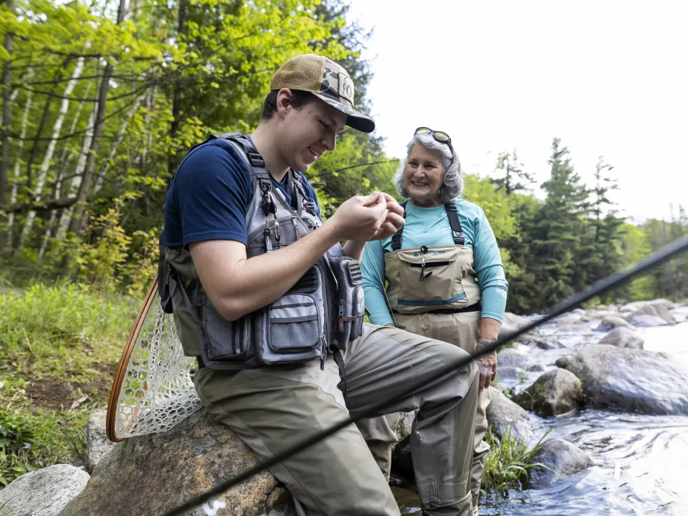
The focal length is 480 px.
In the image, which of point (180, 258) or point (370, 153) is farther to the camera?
point (370, 153)

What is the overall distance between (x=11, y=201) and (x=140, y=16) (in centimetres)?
569

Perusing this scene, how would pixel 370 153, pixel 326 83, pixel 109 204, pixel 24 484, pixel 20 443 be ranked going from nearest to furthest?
pixel 326 83, pixel 24 484, pixel 20 443, pixel 109 204, pixel 370 153

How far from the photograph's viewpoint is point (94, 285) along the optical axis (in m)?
7.60

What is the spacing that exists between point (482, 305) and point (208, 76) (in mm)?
8407

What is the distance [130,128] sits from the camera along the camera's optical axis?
32.2ft

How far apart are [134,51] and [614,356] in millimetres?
7991

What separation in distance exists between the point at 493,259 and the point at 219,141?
6.18 feet

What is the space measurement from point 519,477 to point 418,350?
2.42 metres

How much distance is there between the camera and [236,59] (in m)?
9.56

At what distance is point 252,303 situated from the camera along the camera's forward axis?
1.53 meters

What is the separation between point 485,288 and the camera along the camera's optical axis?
291cm

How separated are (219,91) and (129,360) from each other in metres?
10.4

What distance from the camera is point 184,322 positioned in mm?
1740

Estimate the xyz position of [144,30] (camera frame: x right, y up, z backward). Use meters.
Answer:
(-4.67, 5.33, -11.46)

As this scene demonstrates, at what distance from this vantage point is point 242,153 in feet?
5.81

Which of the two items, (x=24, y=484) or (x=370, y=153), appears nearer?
(x=24, y=484)

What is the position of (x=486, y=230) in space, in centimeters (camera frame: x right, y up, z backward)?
(92, 18, -306)

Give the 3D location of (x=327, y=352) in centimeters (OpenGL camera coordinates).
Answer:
(-6, -36, -183)

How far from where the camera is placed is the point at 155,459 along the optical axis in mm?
1901

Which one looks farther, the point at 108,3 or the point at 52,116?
the point at 52,116

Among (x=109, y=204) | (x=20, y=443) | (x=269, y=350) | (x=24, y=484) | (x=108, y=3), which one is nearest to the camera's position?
(x=269, y=350)

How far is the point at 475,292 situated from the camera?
2943 mm
